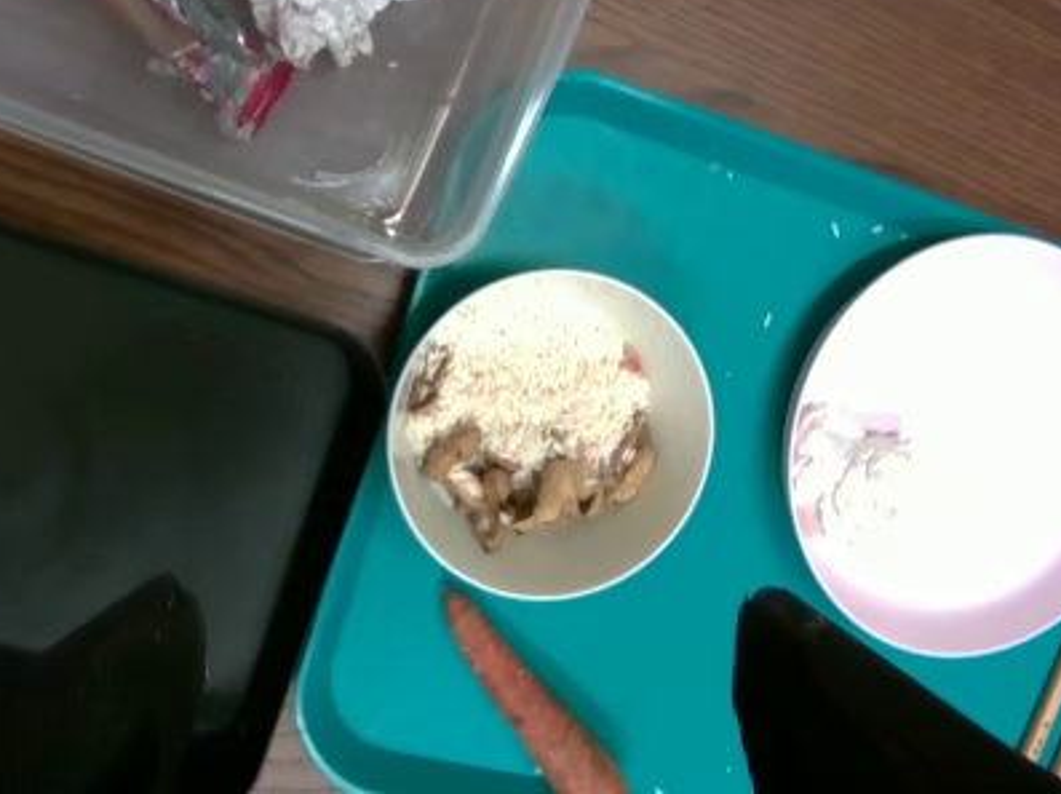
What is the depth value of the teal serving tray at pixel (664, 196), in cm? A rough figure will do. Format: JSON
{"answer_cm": 36}
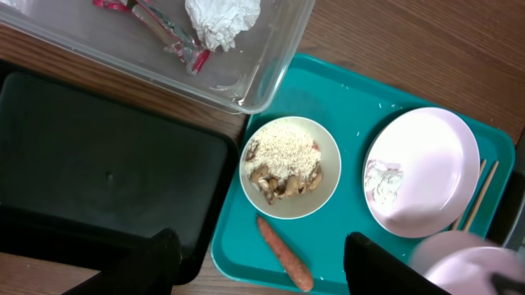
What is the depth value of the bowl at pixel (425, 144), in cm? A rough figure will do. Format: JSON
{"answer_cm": 38}
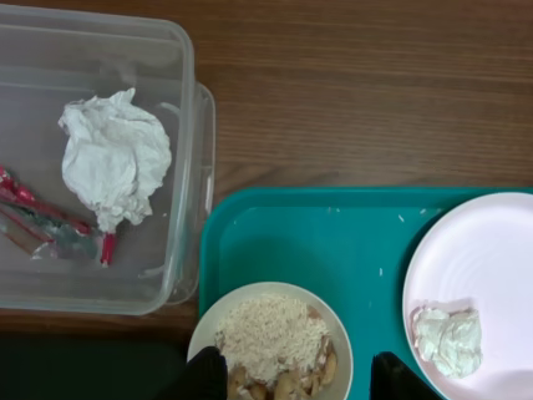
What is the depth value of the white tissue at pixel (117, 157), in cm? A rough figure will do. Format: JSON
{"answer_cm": 31}
